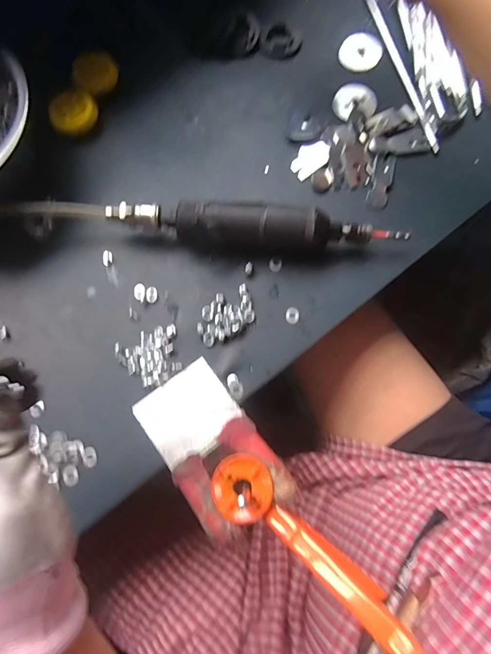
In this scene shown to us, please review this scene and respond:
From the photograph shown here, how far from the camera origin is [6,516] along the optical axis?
6.01 inches

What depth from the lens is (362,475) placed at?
39.9cm

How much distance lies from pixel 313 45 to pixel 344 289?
295 millimetres

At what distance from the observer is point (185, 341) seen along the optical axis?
0.34 metres

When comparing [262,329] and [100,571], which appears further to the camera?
[100,571]

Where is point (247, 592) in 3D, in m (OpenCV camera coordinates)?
(0.002, 0.267, 0.369)

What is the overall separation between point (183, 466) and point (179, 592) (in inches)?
7.35

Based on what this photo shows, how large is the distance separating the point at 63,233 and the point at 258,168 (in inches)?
8.22

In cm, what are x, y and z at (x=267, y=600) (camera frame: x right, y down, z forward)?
(2.2, 27.5, 36.9)

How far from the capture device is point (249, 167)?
0.39 meters

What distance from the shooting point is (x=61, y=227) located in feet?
1.19

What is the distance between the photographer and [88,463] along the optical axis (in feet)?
1.01

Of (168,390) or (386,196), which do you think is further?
(386,196)

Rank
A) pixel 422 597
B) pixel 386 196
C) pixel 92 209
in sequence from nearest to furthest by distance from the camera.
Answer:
1. pixel 422 597
2. pixel 92 209
3. pixel 386 196

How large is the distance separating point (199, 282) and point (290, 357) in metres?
0.11

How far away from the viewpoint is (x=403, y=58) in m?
0.41

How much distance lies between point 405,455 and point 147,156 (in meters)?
0.42

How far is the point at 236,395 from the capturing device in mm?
324

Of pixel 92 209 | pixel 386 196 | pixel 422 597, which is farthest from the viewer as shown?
pixel 386 196

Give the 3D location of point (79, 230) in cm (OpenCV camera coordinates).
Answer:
(-16.4, -9.6, 36.3)

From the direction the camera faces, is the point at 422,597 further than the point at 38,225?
No

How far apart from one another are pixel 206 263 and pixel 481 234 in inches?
25.20

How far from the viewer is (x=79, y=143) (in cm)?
38.8
